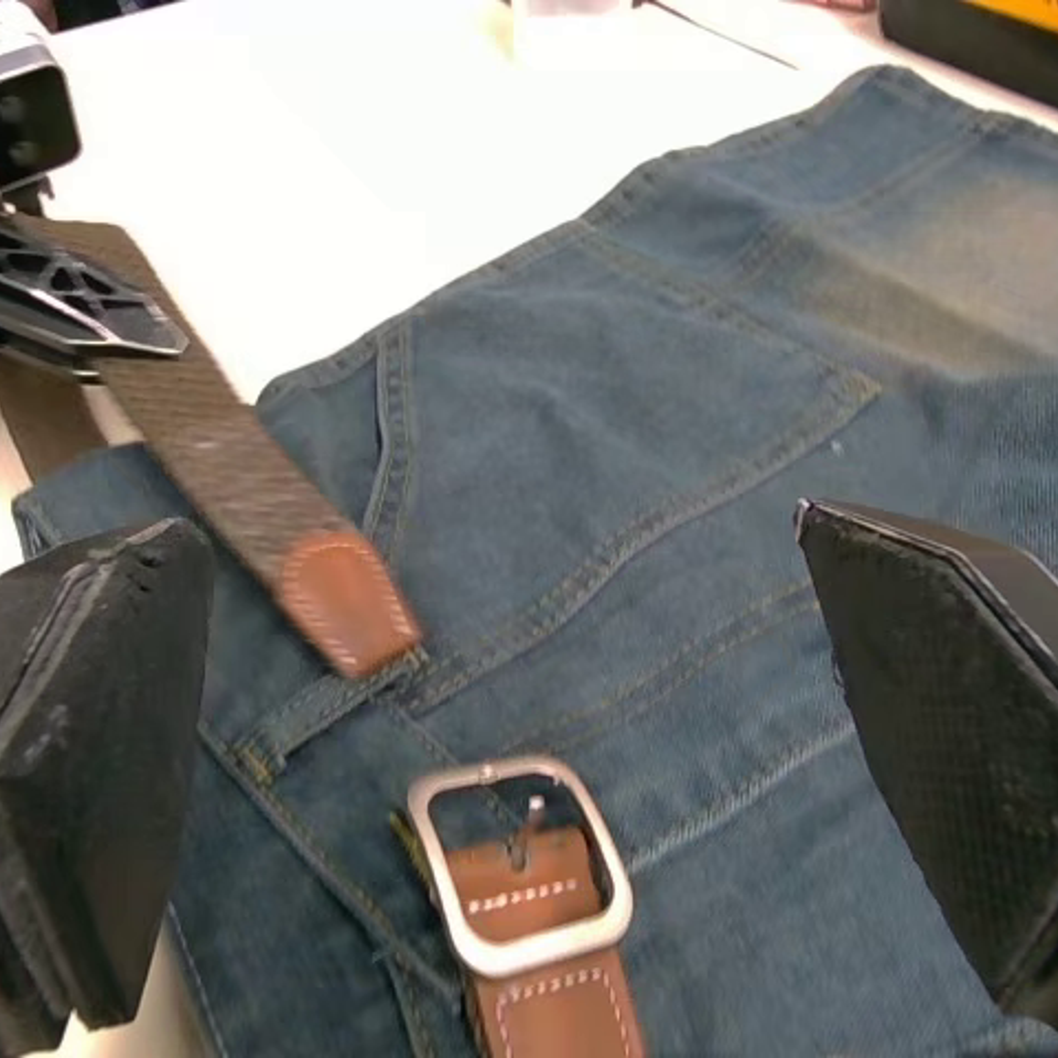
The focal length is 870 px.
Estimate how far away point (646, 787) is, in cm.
21.3
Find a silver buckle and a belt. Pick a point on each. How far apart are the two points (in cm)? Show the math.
Silver buckle: pixel (492, 959), depth ≈ 15.6 cm
Belt: pixel (536, 926), depth ≈ 16.3 cm
Offset in the image plane ≈ 0.9 cm
Depth offset = 16.3 - 15.6 = 0.7 cm
Straight-line distance = √(offset in the image plane² + depth offset²) = √(0.9² + 0.7²) = 1.1 cm
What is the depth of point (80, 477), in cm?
25.6
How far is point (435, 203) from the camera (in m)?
0.407
